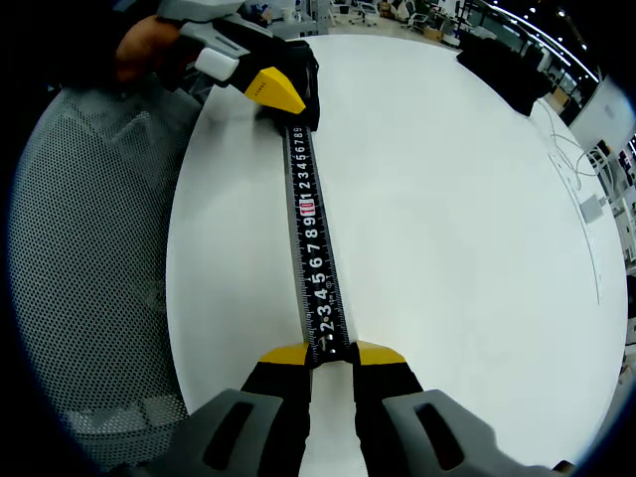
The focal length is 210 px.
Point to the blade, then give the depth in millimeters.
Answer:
(311, 249), 131 millimeters

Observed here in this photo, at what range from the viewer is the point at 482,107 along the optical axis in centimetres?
21.8

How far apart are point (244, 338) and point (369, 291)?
0.296 feet

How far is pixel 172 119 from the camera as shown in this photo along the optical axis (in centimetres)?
18.4

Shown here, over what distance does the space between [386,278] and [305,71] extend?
0.176 metres

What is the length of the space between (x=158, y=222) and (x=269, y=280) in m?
0.142

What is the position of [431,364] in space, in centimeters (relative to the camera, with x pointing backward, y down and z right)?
(-11.7, 8.3, 7.3)

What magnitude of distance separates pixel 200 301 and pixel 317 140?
0.560 ft

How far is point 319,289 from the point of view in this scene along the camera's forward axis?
0.124 metres

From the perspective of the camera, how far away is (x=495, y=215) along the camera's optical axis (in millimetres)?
153

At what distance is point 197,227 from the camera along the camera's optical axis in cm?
15.4

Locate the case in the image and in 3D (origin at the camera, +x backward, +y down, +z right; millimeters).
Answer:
(299,85), at (-139, -132, -22)

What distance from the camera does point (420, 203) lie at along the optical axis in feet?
0.513

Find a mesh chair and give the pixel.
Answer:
[90,268]

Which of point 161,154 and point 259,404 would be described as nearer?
point 259,404

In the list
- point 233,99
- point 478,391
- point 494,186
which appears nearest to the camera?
point 478,391

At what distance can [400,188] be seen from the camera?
0.528 ft

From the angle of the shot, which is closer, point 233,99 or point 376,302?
point 376,302

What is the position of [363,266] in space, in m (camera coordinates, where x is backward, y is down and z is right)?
(-0.141, 0.015, 0.025)

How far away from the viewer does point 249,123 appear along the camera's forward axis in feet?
0.636
